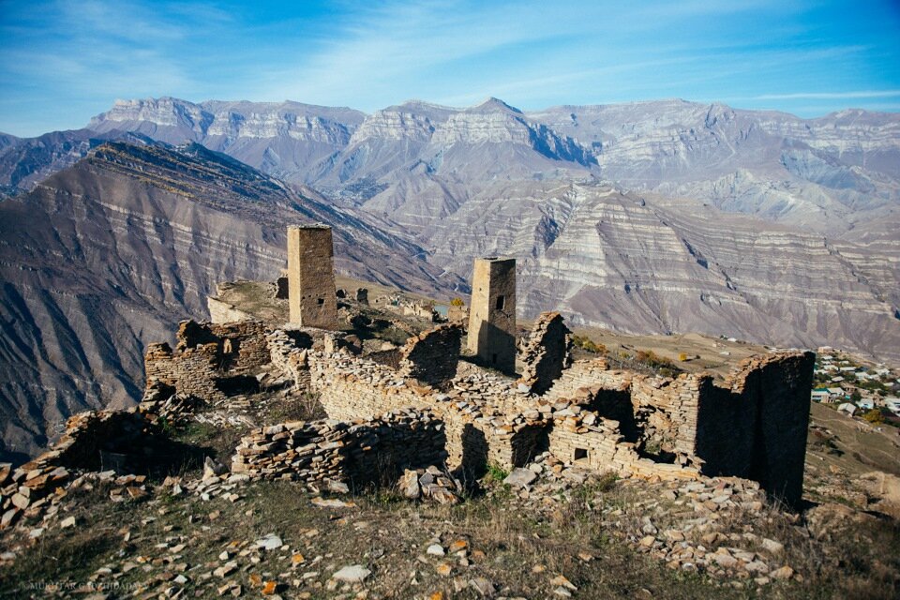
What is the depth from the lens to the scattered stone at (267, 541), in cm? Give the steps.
Edges: (256, 547), (280, 537)
True size across the line of sight ~ 28.1 cm
Size in the image = sqrt((280 - 256)**2 + (547 - 537)**2) = 26 px
Focal length ~ 590 px
Depth = focal length * true size / size in the image = 590 * 28.1 / 26 = 637.7 cm
